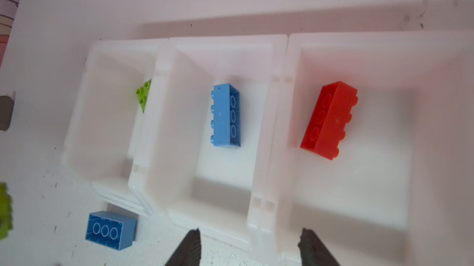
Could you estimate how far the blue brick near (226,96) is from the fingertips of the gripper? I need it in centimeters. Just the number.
15.7
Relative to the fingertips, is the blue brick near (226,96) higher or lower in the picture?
higher
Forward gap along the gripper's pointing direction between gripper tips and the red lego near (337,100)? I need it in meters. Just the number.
0.112
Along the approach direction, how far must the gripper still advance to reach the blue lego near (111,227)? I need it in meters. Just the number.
0.126
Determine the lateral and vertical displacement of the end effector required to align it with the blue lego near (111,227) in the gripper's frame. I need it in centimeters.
left: 17.1 / down: 15.0
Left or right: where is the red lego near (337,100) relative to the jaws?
right
